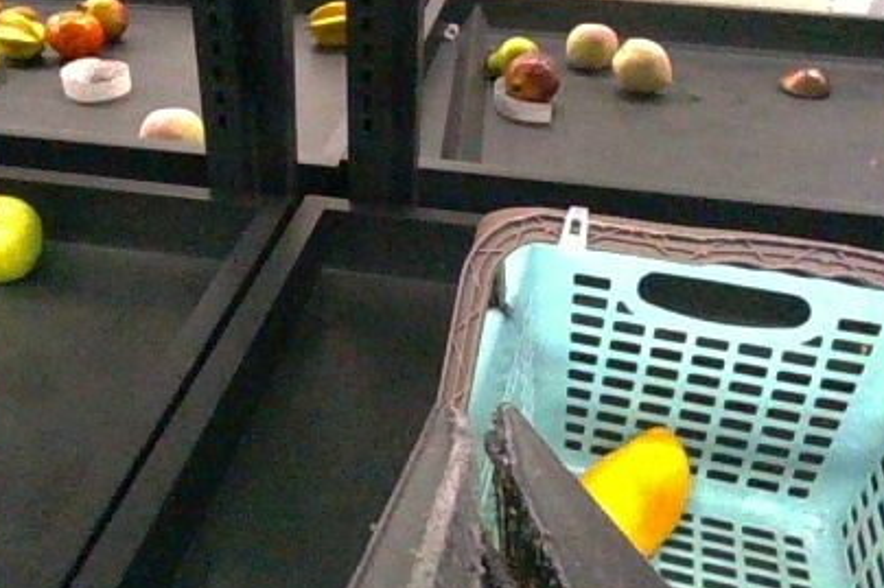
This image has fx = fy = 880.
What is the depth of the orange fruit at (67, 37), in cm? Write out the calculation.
Physical size ~ 8.8 cm
Opposite edges: (47, 37), (103, 37)
Size in the image = 103 - 47 = 56 px
Depth = focal length * physical size / size in the image = 880 * 8.8 / 56 = 138.3 cm
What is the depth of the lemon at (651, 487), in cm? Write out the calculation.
Physical size ~ 5.6 cm
Opposite edges: (619, 450), (680, 519)
Size in the image = sqrt((680 - 619)**2 + (519 - 450)**2) = 92 px
Depth = focal length * physical size / size in the image = 880 * 5.6 / 92 = 53.6 cm
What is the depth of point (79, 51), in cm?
139.9
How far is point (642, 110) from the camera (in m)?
1.255
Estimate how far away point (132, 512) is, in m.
0.536
